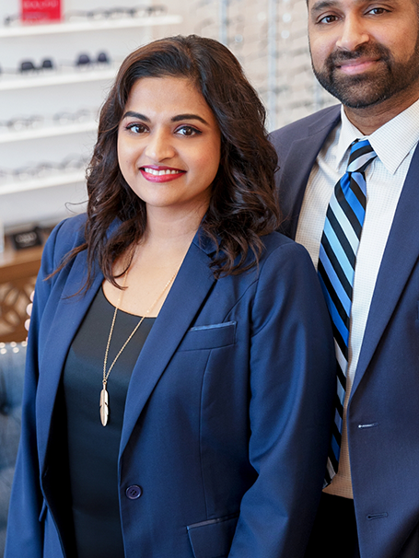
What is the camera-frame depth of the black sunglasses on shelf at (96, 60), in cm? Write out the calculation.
Edges: (74, 61), (110, 58)
True span across the line of sight ~ 17.6 cm
Span in the image = sqrt((110 - 74)**2 + (61 - 58)**2) = 36 px
Focal length ~ 850 px
Depth = focal length * true span / span in the image = 850 * 17.6 / 36 = 415.6 cm
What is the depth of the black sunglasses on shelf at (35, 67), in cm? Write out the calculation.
Edges: (18, 67), (54, 63)
True span across the line of sight ~ 17.0 cm
Span in the image = sqrt((54 - 18)**2 + (67 - 63)**2) = 36 px
Depth = focal length * true span / span in the image = 850 * 17.0 / 36 = 401.4 cm
